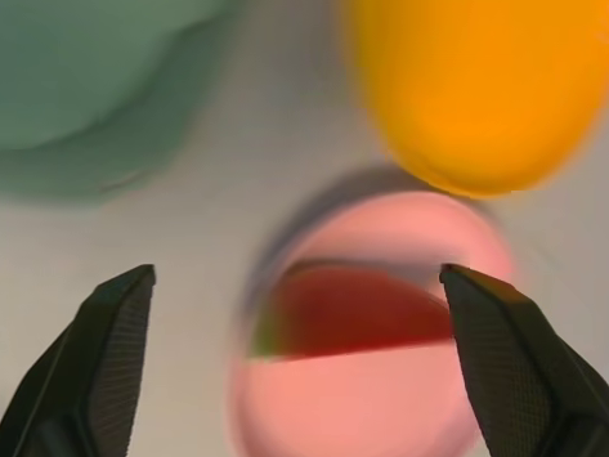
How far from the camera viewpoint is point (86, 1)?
19.0 cm

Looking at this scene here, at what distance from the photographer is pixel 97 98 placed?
0.656ft

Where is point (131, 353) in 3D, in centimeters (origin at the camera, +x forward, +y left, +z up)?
(10.6, 3.7, -2.7)

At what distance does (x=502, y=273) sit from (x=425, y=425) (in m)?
0.105

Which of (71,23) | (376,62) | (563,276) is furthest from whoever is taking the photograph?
(563,276)

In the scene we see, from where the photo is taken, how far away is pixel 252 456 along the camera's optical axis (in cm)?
26.8

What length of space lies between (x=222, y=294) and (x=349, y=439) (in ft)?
0.406

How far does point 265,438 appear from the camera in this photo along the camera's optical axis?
0.271 meters

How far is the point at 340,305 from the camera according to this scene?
10.57 inches

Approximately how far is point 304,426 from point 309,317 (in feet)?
0.220

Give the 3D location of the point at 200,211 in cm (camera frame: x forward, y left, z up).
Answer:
(23.1, 4.8, 0.8)

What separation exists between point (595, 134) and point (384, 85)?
155mm

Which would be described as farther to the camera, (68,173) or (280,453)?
(280,453)

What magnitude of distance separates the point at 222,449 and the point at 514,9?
10.93 inches

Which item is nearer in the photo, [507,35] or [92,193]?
[92,193]

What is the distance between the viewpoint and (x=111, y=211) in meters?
0.213

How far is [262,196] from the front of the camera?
24.4 centimetres

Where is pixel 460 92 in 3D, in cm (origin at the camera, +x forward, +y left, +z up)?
(27.4, -8.0, 7.1)

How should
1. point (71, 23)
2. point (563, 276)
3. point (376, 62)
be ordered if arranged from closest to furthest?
point (71, 23), point (376, 62), point (563, 276)

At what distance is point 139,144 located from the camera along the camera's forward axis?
8.35 inches

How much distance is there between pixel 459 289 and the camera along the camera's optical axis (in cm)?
12.1

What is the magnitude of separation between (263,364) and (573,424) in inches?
7.82

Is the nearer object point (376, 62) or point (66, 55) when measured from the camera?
point (66, 55)
